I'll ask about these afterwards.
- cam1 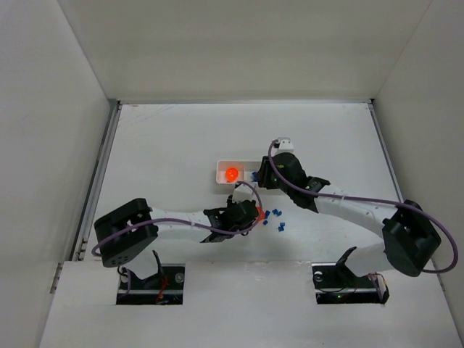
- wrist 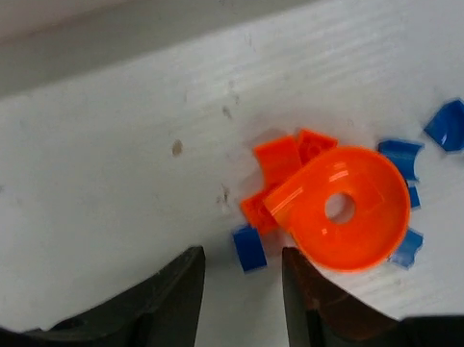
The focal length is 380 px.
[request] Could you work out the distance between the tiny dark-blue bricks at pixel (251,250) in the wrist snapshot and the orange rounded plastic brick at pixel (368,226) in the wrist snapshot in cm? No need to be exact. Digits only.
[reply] 5
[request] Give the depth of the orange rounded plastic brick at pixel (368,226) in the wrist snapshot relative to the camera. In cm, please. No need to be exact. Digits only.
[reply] 15
